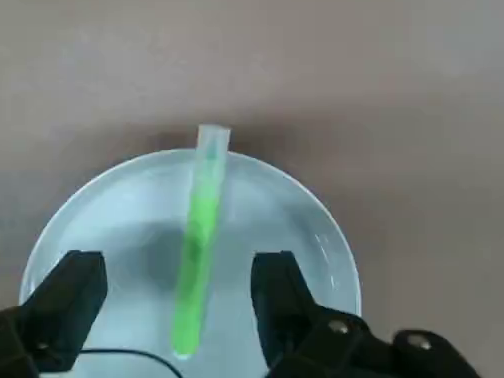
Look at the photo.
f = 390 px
How long is the green marker at <197, 237>, as best you can tell? In inches, please.
Answer: 5.1 in
I'd like the distance from the camera to the blue plate at <83, 217>. In inches, please.
Answer: 8.2 in
Grasp planning: width of the green marker at <197, 237>? In inches, please.
Answer: 0.6 in
